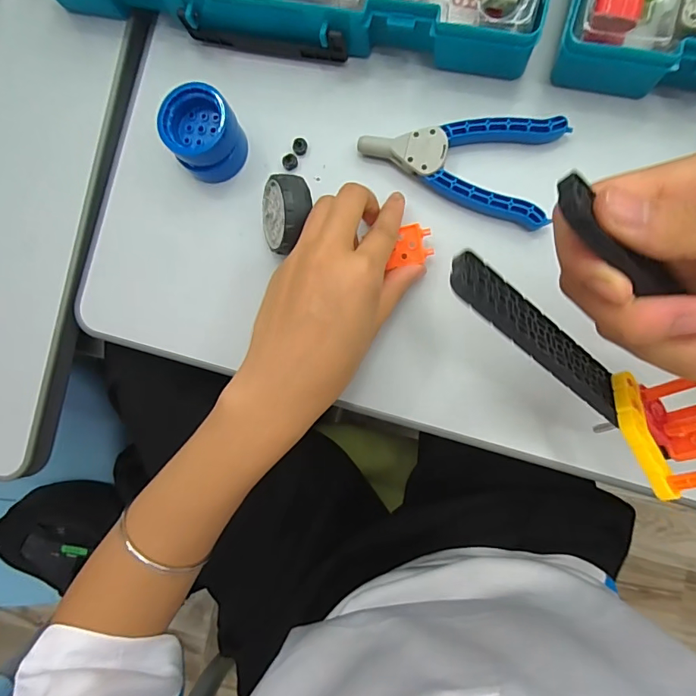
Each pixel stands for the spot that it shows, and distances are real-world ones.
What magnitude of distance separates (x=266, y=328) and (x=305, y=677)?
0.711 feet

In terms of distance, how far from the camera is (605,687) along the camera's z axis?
0.736 feet

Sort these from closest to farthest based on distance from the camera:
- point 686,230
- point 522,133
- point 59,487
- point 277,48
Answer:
1. point 686,230
2. point 522,133
3. point 277,48
4. point 59,487

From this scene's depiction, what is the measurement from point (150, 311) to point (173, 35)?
21.1 cm

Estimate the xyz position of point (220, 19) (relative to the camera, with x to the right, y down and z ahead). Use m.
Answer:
(-0.090, -0.231, 0.314)

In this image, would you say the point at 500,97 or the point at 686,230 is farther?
the point at 500,97

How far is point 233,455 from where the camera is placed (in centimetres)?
24.3

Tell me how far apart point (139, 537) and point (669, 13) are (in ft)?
1.42

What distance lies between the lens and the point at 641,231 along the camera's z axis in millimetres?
141

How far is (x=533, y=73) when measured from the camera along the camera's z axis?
0.984ft

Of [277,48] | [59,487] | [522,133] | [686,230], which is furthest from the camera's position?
[59,487]

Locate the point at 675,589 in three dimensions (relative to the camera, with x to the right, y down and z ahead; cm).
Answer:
(60.7, 44.8, 82.9)

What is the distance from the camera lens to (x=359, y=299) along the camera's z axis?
233mm

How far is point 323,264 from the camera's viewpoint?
0.769 ft

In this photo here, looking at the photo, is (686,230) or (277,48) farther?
(277,48)

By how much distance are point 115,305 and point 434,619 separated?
1.072 ft

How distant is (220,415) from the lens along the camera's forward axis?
9.79 inches

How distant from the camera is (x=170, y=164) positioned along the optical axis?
33.0cm

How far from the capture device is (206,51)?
0.34m

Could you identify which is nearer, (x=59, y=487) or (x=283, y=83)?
(x=283, y=83)

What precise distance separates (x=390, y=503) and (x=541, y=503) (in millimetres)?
201

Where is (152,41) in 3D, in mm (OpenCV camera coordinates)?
(-151, -236, 344)

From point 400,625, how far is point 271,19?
1.394 ft
